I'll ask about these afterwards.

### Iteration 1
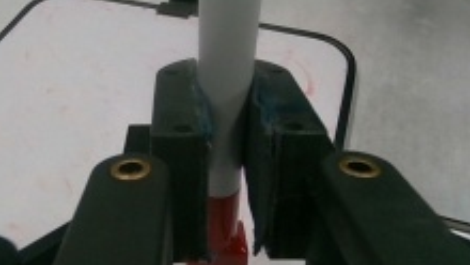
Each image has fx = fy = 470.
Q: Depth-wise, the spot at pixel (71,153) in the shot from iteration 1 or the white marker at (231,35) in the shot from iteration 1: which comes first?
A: white marker at (231,35) in the shot from iteration 1
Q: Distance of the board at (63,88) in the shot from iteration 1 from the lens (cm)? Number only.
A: 18.8

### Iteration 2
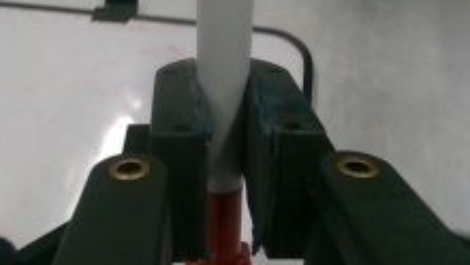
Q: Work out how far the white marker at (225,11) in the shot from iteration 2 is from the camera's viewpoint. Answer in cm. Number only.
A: 7.5
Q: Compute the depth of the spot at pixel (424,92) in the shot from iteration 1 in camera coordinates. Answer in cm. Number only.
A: 19.9
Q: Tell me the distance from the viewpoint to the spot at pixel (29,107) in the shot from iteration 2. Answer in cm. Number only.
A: 16.8
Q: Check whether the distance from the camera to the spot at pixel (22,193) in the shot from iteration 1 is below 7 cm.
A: No
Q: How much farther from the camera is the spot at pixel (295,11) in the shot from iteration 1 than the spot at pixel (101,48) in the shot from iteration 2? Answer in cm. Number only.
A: 4.6
